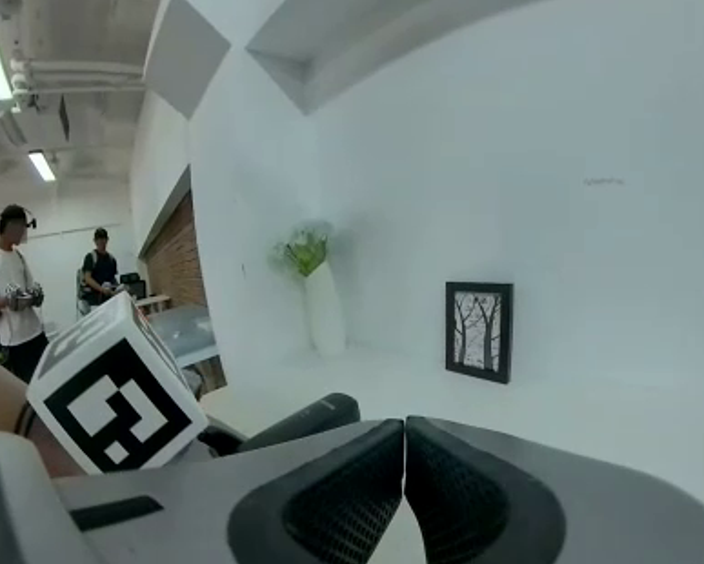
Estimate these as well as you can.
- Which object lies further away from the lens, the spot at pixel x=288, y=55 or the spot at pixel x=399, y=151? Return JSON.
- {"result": "spot at pixel x=288, y=55"}
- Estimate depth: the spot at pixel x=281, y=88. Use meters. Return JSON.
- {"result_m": 0.584}
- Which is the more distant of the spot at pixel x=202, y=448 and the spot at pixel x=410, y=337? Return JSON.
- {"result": "spot at pixel x=410, y=337"}
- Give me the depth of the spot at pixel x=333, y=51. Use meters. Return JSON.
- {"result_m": 0.528}
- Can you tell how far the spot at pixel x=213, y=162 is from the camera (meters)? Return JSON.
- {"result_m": 0.625}
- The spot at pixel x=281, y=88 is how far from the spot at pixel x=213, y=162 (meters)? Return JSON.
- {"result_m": 0.237}
